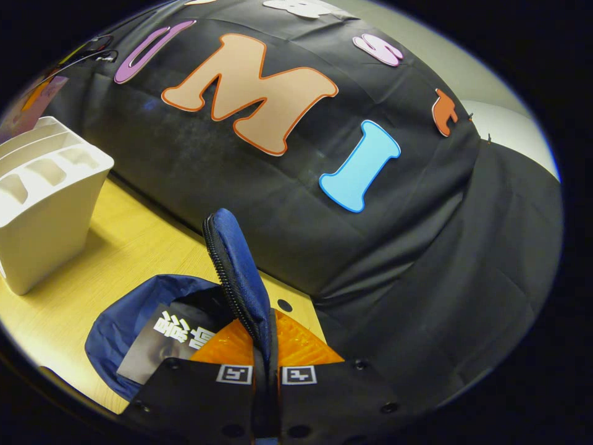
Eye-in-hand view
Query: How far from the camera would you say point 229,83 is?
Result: 347 mm
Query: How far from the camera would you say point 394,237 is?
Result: 635 mm
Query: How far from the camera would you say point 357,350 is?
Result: 646 mm
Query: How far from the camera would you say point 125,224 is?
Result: 342 mm
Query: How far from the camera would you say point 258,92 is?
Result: 374 mm
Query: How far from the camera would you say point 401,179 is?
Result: 567 mm
